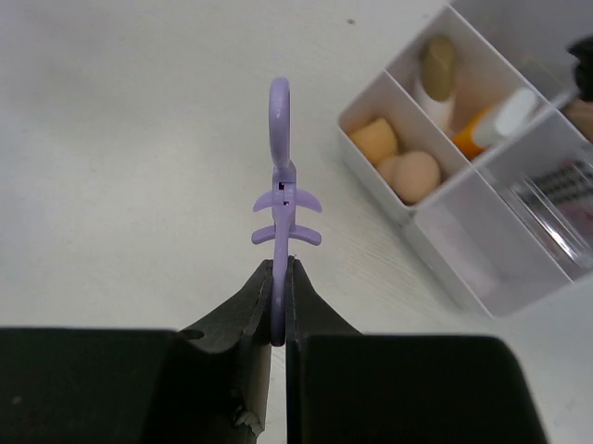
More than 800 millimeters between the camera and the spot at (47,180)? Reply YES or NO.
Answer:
NO
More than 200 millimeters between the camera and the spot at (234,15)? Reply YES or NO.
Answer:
YES
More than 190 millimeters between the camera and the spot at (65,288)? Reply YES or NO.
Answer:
YES
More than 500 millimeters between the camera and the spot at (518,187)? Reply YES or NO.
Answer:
NO
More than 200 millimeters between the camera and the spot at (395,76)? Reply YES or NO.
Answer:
YES
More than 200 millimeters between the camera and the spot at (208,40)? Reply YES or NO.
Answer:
YES
